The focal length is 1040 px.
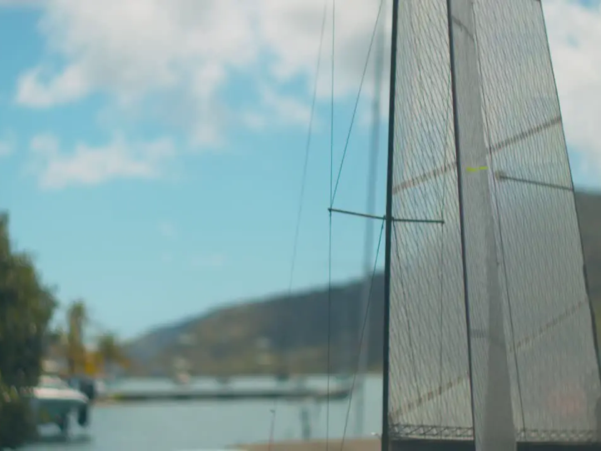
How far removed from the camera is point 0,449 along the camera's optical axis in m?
22.9

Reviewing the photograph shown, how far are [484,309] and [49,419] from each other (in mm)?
20536

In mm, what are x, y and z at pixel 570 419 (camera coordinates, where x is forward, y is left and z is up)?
(11791, -3061, -2200)

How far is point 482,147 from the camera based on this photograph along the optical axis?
1076 cm

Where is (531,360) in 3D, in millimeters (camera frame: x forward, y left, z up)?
(11355, -2523, -1475)

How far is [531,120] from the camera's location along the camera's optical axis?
12.0 meters

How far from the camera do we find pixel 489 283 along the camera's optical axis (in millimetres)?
10575

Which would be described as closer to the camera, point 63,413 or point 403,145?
point 403,145

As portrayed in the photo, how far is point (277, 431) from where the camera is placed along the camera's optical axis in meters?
46.8

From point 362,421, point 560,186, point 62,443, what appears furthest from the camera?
point 62,443

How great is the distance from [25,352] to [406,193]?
54.3ft

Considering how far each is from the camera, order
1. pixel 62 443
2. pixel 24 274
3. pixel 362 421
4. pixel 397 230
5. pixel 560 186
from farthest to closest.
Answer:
pixel 62 443 > pixel 362 421 > pixel 24 274 > pixel 560 186 > pixel 397 230

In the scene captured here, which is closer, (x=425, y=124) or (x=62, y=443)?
(x=425, y=124)

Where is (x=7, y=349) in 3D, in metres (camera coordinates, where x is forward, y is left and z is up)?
(23.78, 6.69, -2.84)

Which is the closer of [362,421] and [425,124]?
[425,124]

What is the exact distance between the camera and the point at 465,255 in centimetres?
1007

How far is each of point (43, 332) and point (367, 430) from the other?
23252 millimetres

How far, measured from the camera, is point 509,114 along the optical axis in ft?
38.0

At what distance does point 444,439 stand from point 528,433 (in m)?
1.09

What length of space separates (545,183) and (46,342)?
16.6 m

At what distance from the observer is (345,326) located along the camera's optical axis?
2613 inches

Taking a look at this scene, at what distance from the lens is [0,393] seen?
22.1 meters

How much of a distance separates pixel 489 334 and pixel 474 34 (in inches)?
126
